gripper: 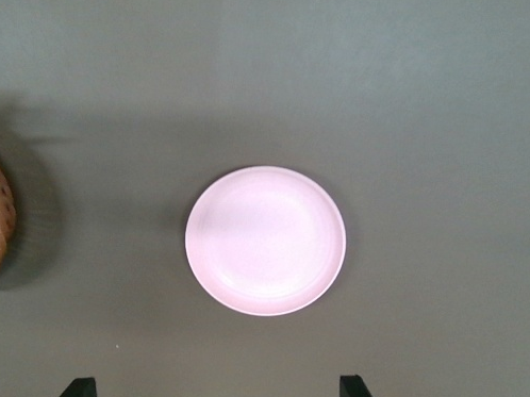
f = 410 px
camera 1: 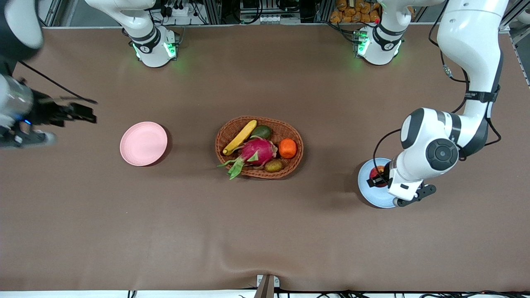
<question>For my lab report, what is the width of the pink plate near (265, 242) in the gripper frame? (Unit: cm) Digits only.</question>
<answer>19.9</answer>
